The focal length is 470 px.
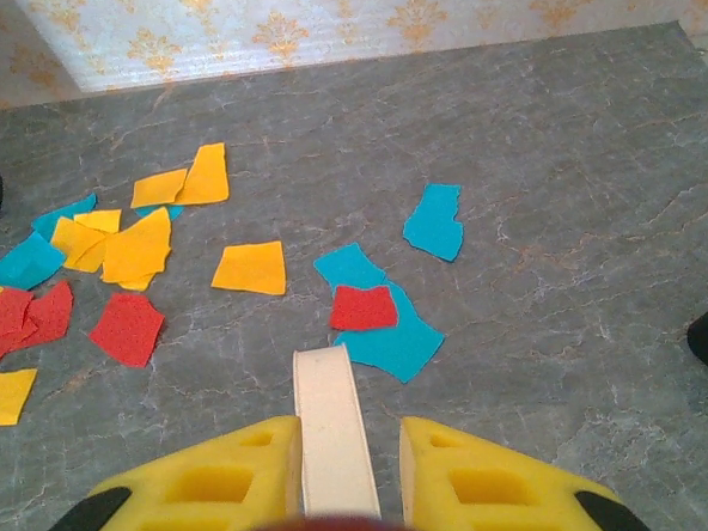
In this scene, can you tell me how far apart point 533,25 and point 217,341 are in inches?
17.32

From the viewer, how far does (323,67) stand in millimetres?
510

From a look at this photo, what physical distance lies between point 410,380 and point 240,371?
12.4 centimetres

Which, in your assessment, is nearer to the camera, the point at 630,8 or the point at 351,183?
the point at 351,183

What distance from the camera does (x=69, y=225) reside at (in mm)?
430

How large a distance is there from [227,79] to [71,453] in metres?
0.397

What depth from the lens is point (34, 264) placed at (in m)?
0.416

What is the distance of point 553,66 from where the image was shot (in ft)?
1.526

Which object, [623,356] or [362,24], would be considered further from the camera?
[362,24]

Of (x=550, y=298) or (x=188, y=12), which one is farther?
(x=188, y=12)

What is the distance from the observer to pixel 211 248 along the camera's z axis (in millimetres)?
403

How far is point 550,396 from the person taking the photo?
12.05 inches

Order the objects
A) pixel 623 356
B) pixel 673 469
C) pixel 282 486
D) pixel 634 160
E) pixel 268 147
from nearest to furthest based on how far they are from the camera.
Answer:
pixel 282 486
pixel 673 469
pixel 623 356
pixel 634 160
pixel 268 147

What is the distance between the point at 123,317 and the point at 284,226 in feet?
0.492

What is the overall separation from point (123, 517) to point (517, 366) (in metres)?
0.299

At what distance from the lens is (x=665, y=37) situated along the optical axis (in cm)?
46.6

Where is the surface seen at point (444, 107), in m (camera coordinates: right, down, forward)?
(0.088, -0.155, 0.454)

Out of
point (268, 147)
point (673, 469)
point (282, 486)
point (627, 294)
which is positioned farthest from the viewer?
point (268, 147)

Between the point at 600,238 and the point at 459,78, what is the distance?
0.220m

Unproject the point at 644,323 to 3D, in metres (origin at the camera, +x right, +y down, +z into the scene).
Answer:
(0.201, 0.040, 0.323)

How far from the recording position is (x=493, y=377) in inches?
12.48

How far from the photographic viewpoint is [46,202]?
1.502ft

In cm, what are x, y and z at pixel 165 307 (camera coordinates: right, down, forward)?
(-15.3, 3.4, 37.8)
